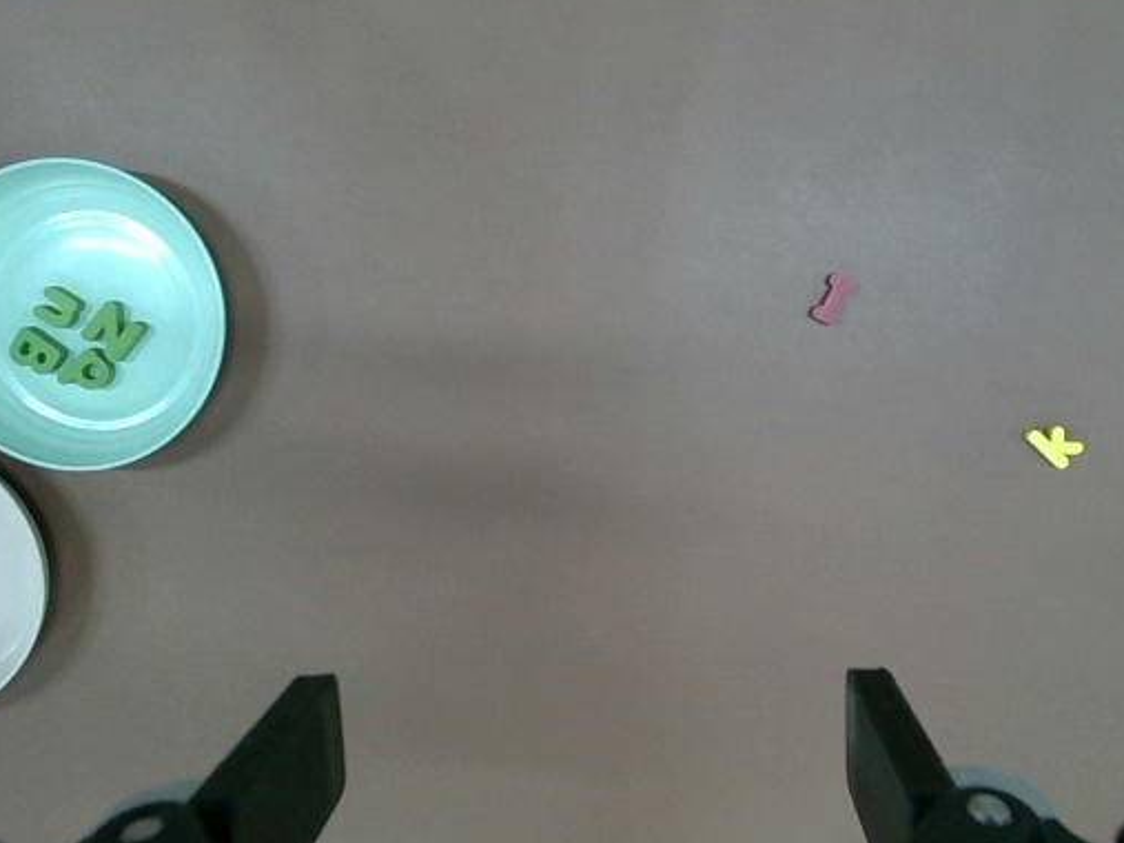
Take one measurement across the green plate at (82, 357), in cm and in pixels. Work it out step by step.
Actual size ≈ 19.6 cm
Opposite edges: (82, 163), (82, 469)
Apparent size = 469 - 163 = 306 px
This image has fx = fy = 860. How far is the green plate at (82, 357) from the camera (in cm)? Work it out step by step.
Depth = focal length × actual size / apparent size = 860 × 19.6 / 306 = 55.1 cm
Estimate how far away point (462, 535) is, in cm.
57.9
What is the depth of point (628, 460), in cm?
57.3
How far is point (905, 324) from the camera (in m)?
0.562
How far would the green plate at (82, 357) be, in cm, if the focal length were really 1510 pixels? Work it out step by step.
Depth = focal length × actual size / apparent size = 1510 × 19.6 / 306 = 96.7 cm
